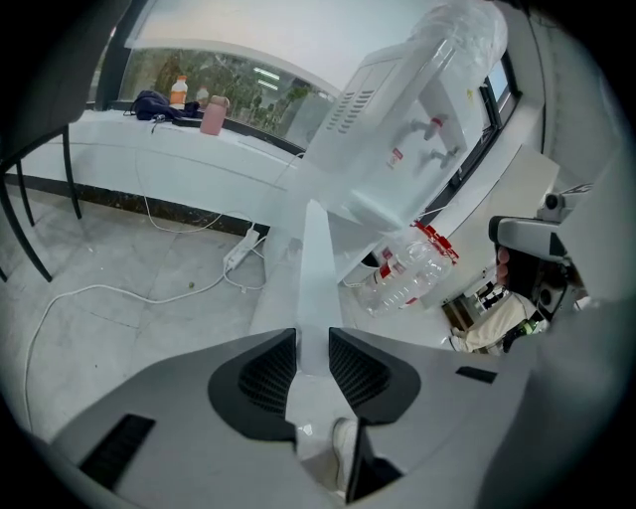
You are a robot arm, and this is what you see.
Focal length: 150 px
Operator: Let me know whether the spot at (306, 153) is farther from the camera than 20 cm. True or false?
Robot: True
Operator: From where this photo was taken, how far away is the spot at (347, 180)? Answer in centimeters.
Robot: The camera is 25.7 cm from the spot at (347, 180).
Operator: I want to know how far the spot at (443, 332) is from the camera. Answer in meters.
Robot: That's 1.118 m.
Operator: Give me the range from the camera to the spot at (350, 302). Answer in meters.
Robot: Approximately 0.754 m.
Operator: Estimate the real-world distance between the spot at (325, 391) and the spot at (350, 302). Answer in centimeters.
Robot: About 43.2 cm.
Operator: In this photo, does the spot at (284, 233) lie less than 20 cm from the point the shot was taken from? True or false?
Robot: False
